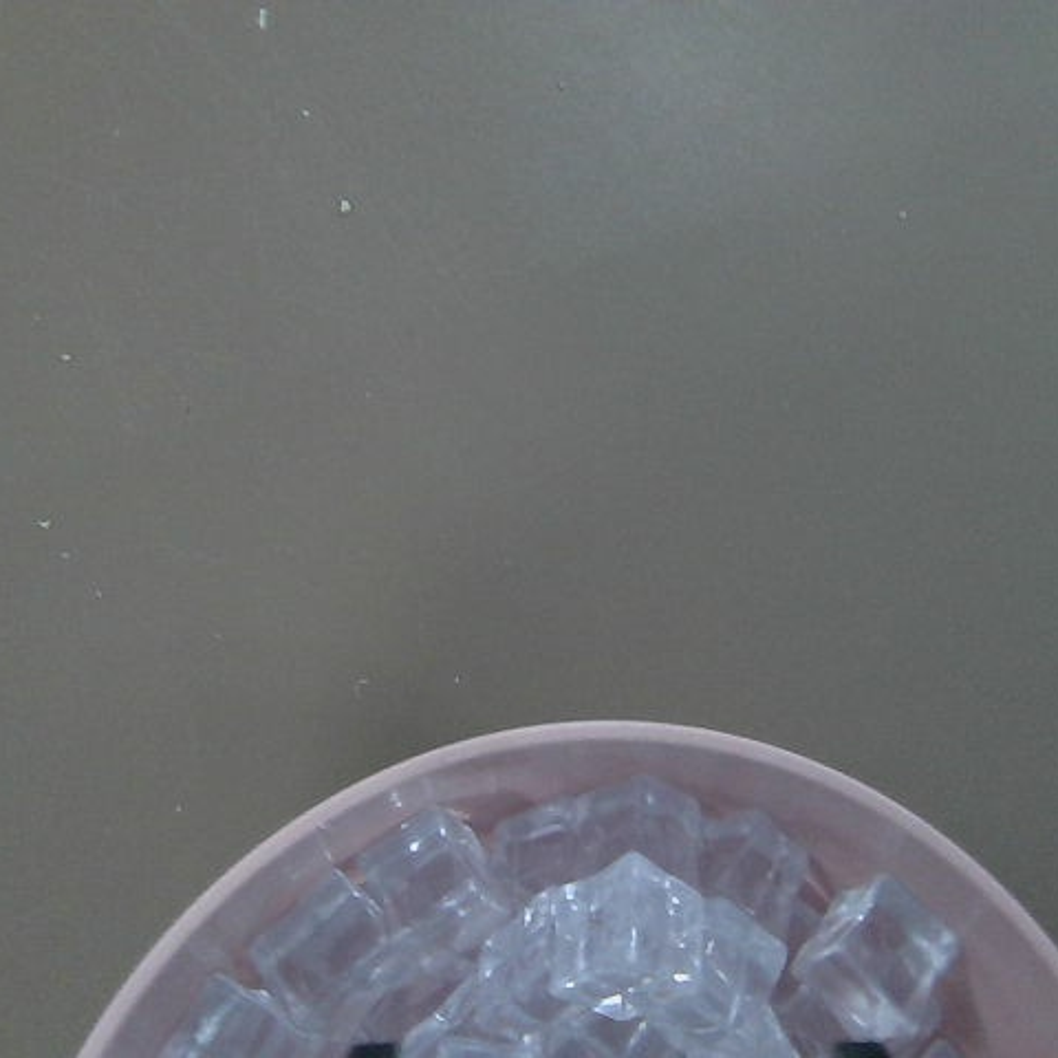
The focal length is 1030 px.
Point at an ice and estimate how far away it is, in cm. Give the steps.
Pixel: (878, 957)
Edge pixels: (833, 1015), (930, 913)
Apparent size = √((930 - 833)² + (1015 - 913)²) = 141 px
Actual size ≈ 2.8 cm
Distance from the camera = focal length × actual size / apparent size = 1030 × 2.8 / 141 = 20.5 cm
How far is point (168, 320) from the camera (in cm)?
29.8
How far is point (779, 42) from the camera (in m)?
0.341
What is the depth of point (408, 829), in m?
0.204
